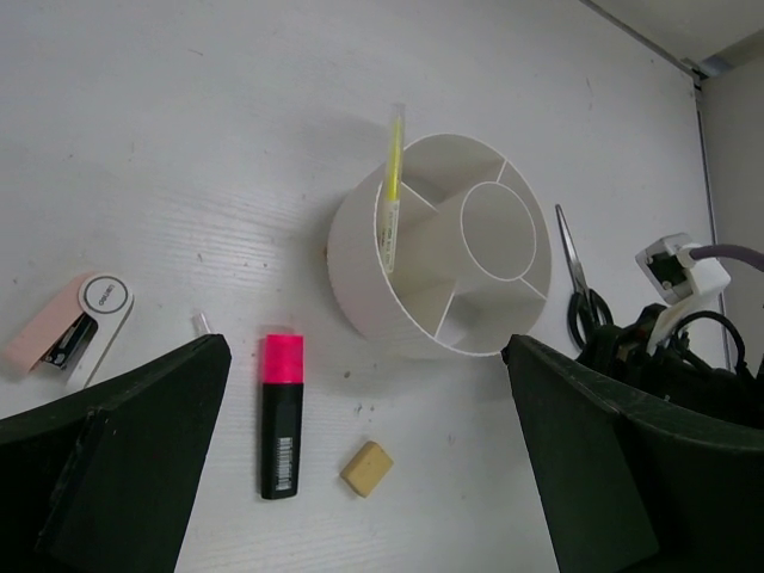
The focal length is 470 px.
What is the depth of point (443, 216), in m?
0.282
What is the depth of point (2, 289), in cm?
24.9
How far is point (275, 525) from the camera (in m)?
0.300
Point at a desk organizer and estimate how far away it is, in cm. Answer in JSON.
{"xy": [468, 285], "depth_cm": 28.9}
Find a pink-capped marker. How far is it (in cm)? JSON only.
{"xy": [282, 375], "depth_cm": 30.3}
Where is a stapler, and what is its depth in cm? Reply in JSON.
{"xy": [69, 337], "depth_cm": 24.5}
